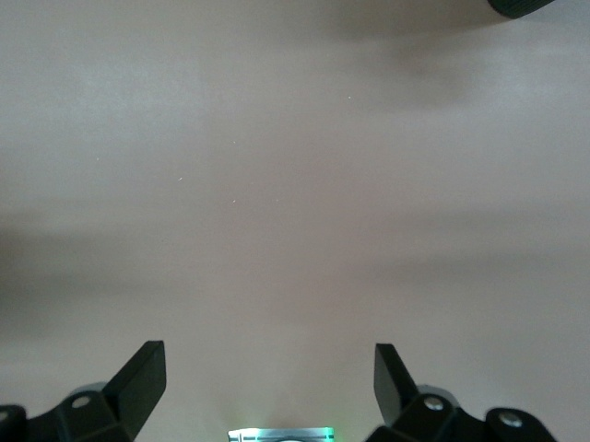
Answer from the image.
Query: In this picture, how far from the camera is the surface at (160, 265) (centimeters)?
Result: roughly 58.9 cm
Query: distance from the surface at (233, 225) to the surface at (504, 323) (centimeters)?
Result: roughly 48.7 cm
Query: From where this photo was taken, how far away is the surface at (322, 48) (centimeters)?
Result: roughly 50.7 cm
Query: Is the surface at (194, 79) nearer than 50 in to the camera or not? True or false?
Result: true
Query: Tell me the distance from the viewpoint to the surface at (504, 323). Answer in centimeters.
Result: roughly 60.4 cm
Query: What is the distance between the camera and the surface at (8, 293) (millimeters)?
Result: roughly 604 mm
